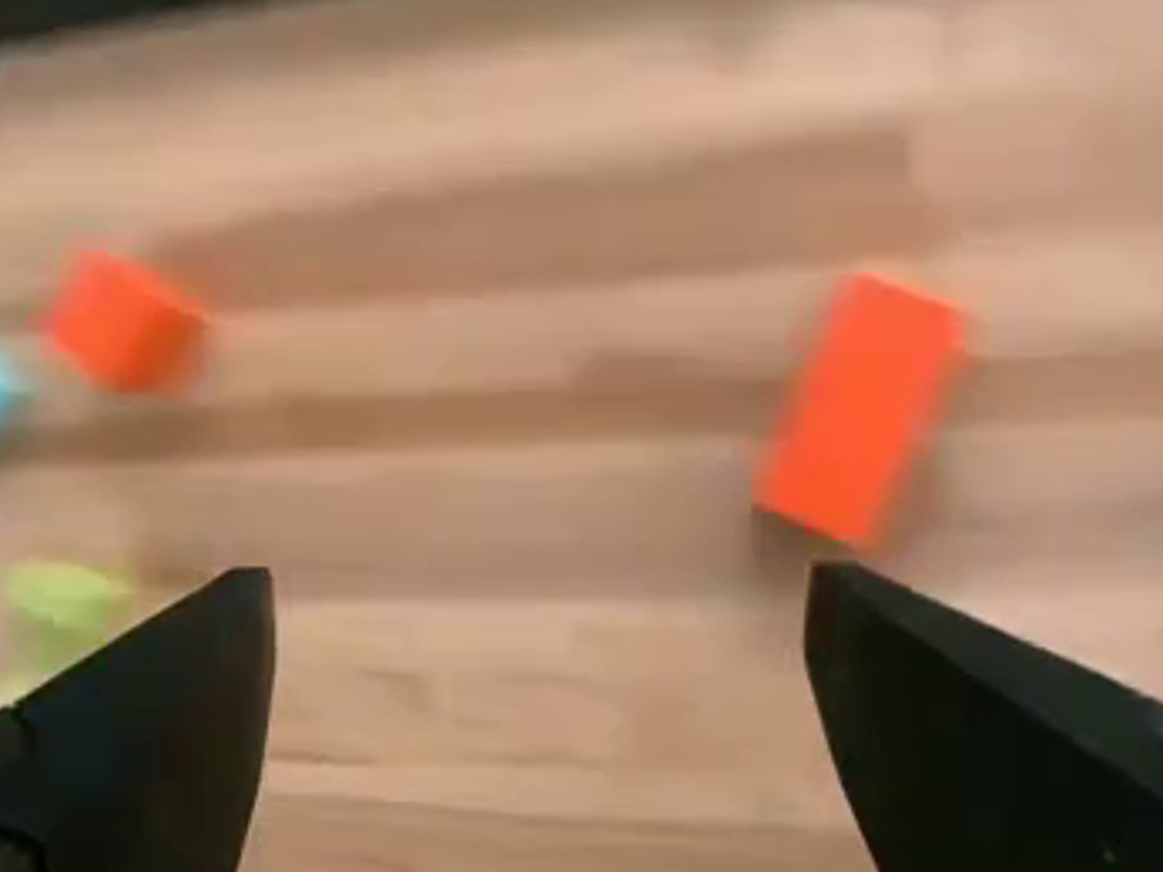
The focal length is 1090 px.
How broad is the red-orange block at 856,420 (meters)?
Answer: 0.03 m
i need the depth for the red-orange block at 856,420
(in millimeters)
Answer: 259 mm
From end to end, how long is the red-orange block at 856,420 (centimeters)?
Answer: 6 cm
